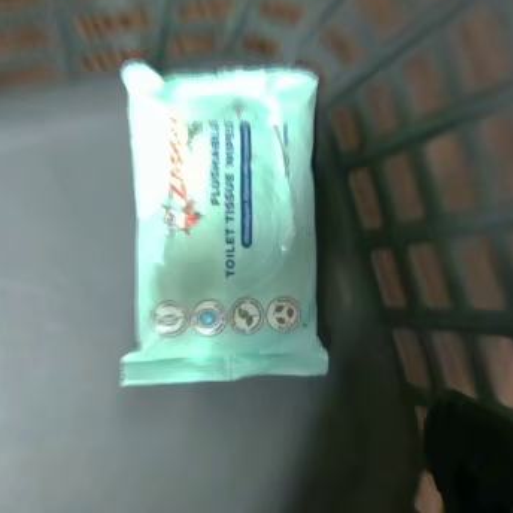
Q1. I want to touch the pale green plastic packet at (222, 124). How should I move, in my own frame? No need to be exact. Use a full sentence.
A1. Using the gripper's own axes, the move from the fingertips to the pale green plastic packet is 1 centimetre to the right, 3 centimetres up and 13 centimetres forward.

